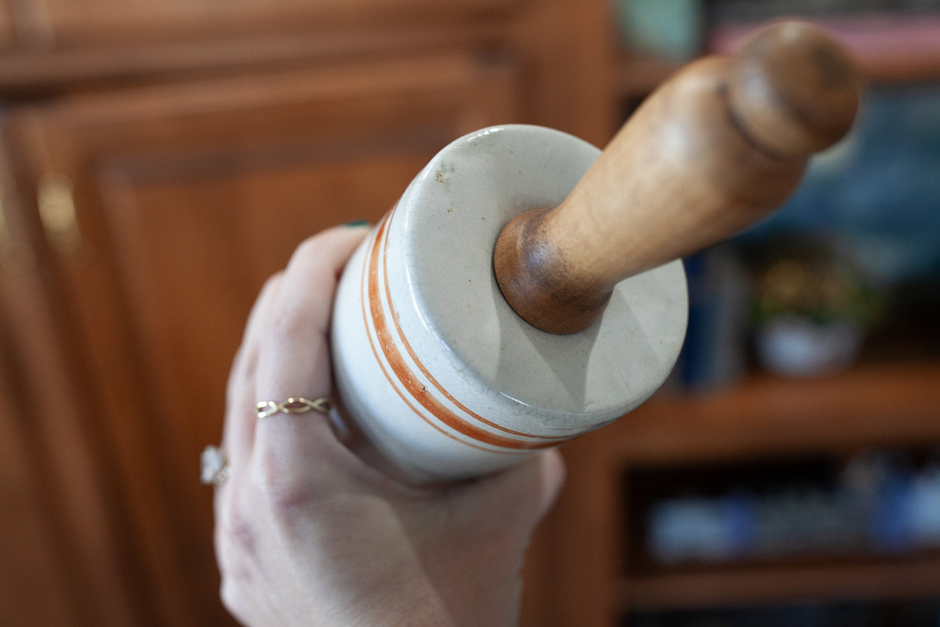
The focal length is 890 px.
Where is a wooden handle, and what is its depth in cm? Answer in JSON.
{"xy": [682, 174], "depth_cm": 16.0}
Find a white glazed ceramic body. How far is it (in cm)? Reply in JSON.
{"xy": [470, 334], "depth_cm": 19.9}
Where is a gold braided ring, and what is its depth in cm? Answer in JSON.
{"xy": [293, 407], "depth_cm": 25.1}
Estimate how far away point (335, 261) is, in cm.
27.0
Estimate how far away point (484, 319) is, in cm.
20.3
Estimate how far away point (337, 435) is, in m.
0.27
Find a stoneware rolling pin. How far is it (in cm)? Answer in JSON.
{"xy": [568, 259], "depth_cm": 19.7}
